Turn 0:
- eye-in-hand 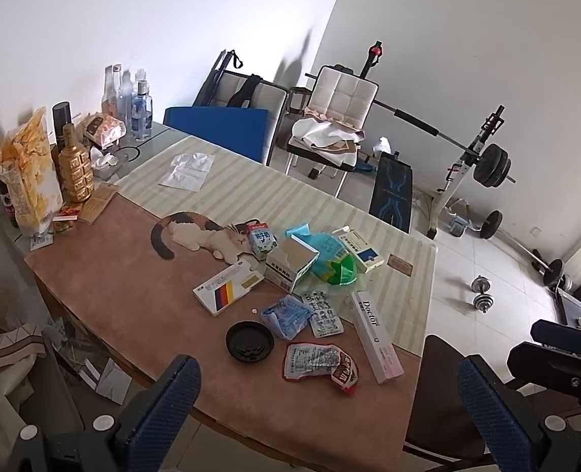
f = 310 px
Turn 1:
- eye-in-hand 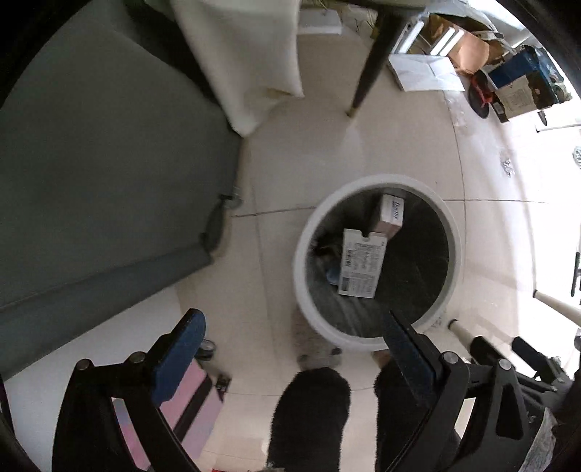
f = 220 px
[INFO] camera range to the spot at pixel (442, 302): 269 mm
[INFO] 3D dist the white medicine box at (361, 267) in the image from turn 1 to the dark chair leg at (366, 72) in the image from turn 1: 334 mm
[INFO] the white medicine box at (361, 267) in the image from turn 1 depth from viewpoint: 369 mm
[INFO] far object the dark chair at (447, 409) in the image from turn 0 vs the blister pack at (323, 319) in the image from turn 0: the dark chair
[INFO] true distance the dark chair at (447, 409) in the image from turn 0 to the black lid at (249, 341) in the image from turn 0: 686 mm
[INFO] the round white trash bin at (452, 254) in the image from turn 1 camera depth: 263 mm
